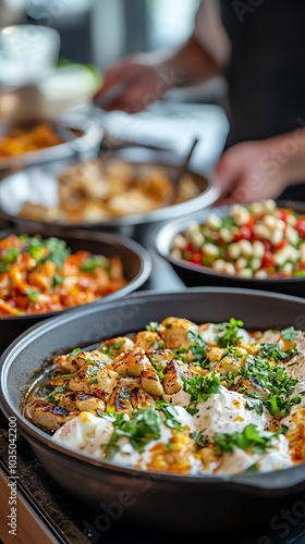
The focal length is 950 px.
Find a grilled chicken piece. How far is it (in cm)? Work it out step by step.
Pixel: (49, 415)
Edges: (26, 410), (75, 417)
Span in the image = sqrt((75 - 26)**2 + (417 - 410)**2) = 49 px
Actual span ~ 4.2 cm
Distance = focal length * actual span / span in the image = 950 * 4.2 / 49 = 81.4 cm
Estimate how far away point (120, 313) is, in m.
0.964
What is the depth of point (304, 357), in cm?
84.2
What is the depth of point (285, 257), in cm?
111.8
